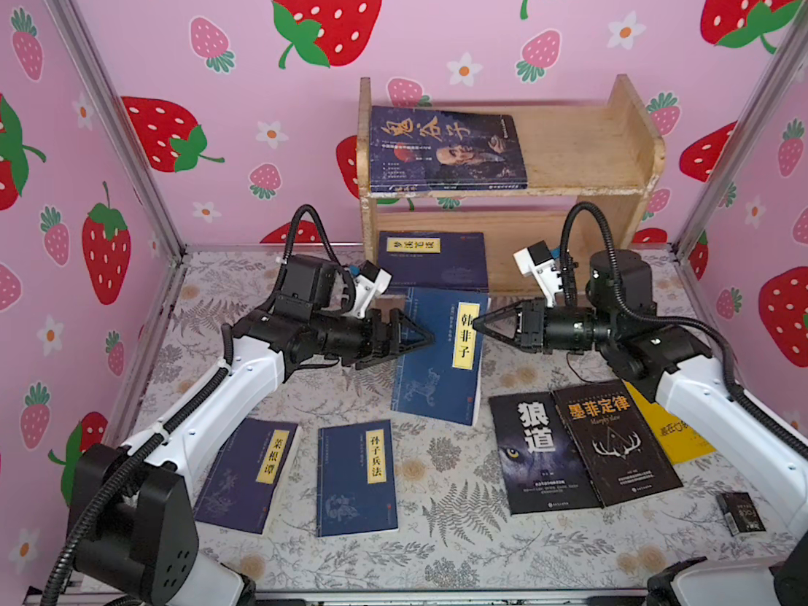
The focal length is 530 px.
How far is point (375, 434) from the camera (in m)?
0.936
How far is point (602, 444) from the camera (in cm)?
90.8
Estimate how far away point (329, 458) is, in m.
0.911
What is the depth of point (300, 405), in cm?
98.7
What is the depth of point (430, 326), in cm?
76.6
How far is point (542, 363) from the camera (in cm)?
105.0
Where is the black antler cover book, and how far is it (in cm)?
(620, 456), 90.0 cm
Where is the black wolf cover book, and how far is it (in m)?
(542, 469), 0.891 m
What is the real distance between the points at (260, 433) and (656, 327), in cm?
66.3
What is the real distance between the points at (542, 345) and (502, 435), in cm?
34.0
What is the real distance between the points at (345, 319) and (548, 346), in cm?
27.1
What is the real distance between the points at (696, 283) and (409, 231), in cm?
74.2
